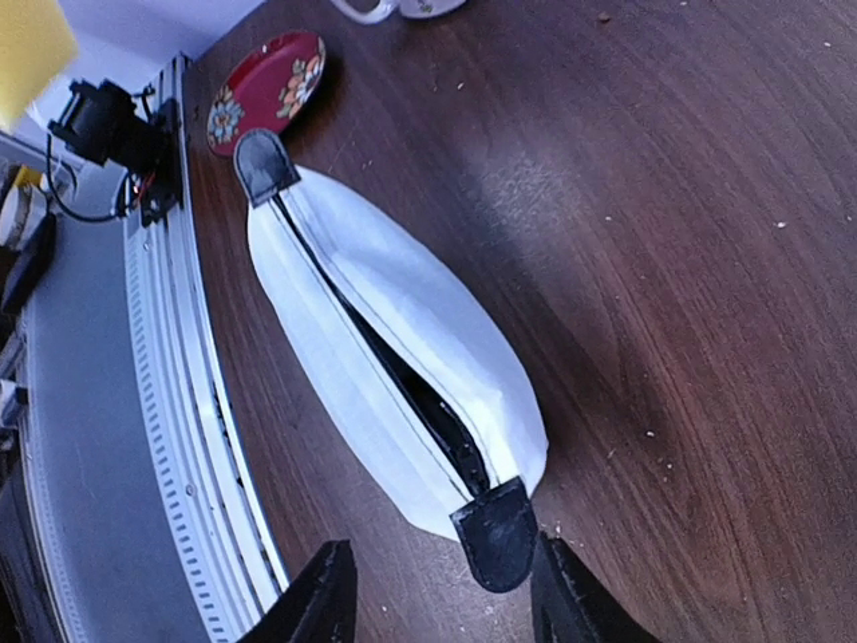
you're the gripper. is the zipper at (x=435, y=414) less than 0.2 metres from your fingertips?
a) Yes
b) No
a)
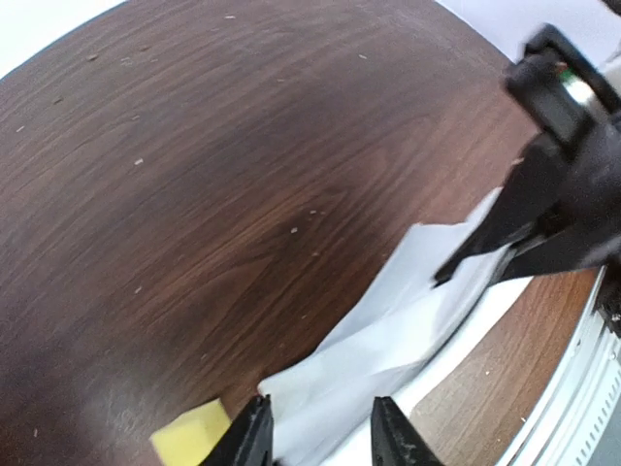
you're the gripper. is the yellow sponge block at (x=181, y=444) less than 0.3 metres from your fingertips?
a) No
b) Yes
b)
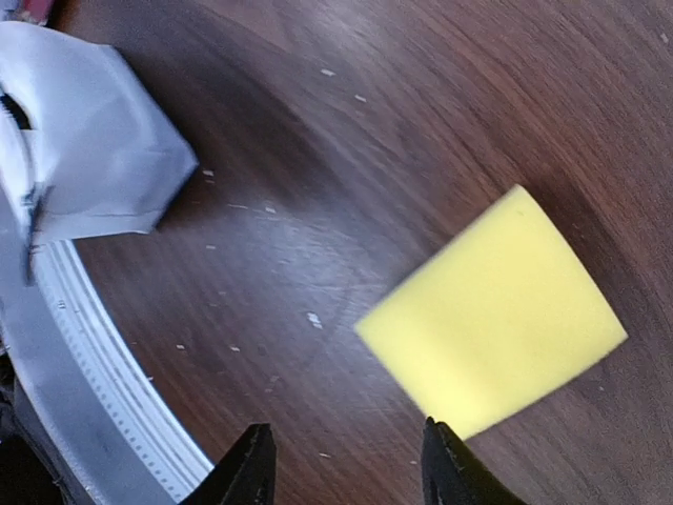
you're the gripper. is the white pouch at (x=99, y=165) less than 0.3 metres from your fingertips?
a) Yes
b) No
a)
